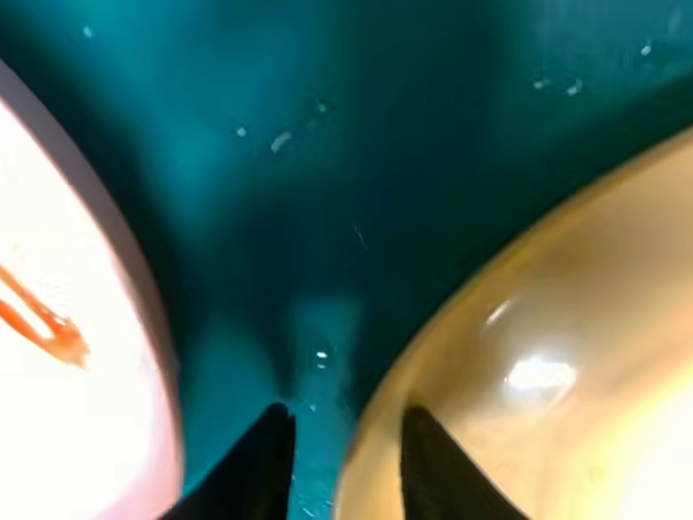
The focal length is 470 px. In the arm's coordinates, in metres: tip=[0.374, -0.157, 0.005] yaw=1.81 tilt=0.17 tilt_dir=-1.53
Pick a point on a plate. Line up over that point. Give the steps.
Plate: at (634, 332)
Spot straight below the gripper: (347, 410)
Offset right in the image ≈ 0.050 m
Offset up in the image ≈ 0.027 m
Image right, in the arm's axes = (cos(yaw), sin(yaw)) = (cos(1.81), sin(1.81)) = (-0.237, 0.972)
Image up, in the arm's axes = (-sin(yaw), cos(yaw)) = (-0.972, -0.237)
Move = offset right × image right + offset up × image up = 0.050 × (-0.237, 0.972) + 0.027 × (-0.972, -0.237) = (-0.038, 0.042) m
Target = tip + move = (0.374, -0.157) + (-0.038, 0.042) = (0.336, -0.115) m
Length of the move = √((-0.038)² + 0.042²) = 0.057 m
Lined up to begin with (within 0.02 m)? 0.057 ≥ 0.02, so no
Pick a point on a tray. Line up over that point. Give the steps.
Tray: at (318, 174)
Spot straight below the gripper: (347, 410)
Offset right in the image ≈ -0.005 m
Offset up in the image ≈ 0.051 m
Image right, in the arm's axes = (cos(yaw), sin(yaw)) = (cos(1.81), sin(1.81)) = (-0.237, 0.972)
Image up, in the arm's axes = (-sin(yaw), cos(yaw)) = (-0.972, -0.237)
Move = offset right × image right + offset up × image up = -0.005 × (-0.237, 0.972) + 0.051 × (-0.972, -0.237) = (-0.048, -0.017) m
Target = tip + move = (0.374, -0.157) + (-0.048, -0.017) = (0.326, -0.174) m
Length of the move = √((-0.048)² + (-0.017)²) = 0.051 m
Lined up to begin with (within 0.02 m)? 0.051 ≥ 0.02, so no
